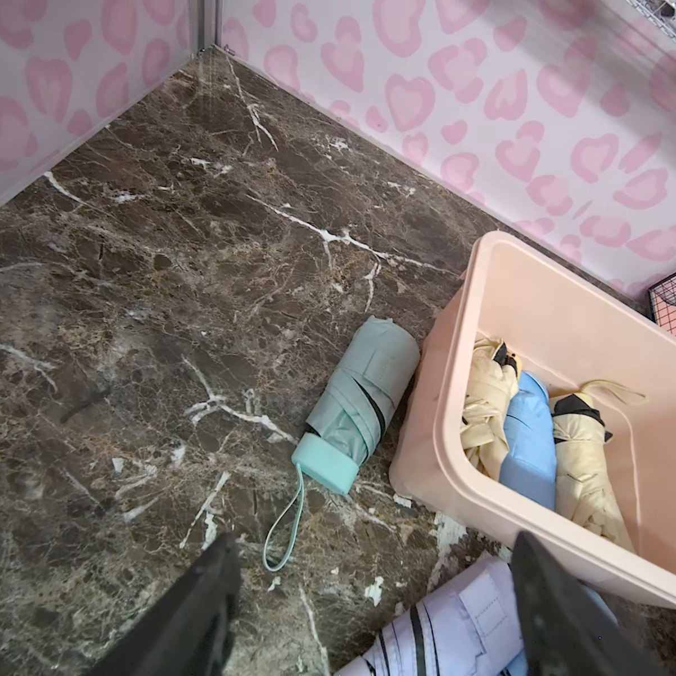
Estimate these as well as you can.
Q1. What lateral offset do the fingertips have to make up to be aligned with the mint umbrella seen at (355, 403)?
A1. Left: 1.6 cm

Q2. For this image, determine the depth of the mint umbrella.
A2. Approximately 33.0 cm

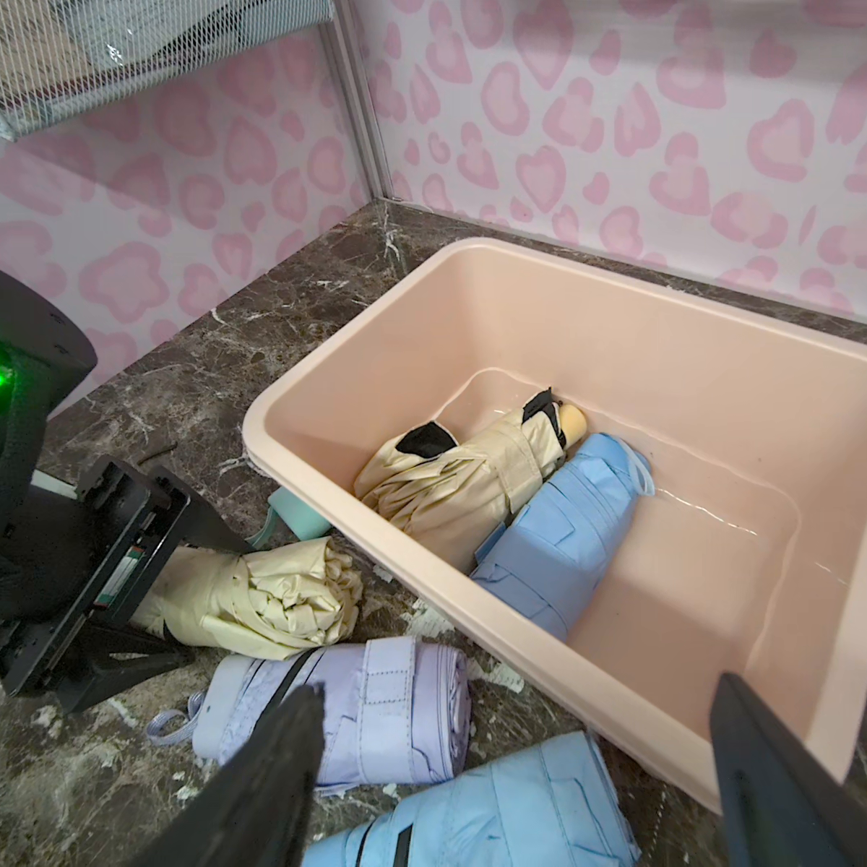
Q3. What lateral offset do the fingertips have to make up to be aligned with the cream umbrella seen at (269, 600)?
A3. Left: 13.8 cm

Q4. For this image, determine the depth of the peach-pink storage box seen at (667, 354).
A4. Approximately 31.1 cm

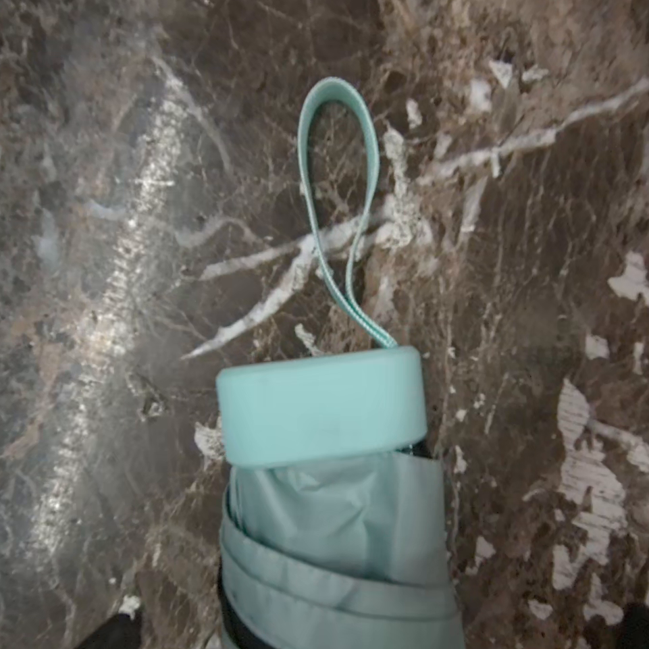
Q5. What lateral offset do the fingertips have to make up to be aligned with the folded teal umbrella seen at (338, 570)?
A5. Left: 1.0 cm

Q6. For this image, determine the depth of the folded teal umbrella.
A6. Approximately 11.0 cm

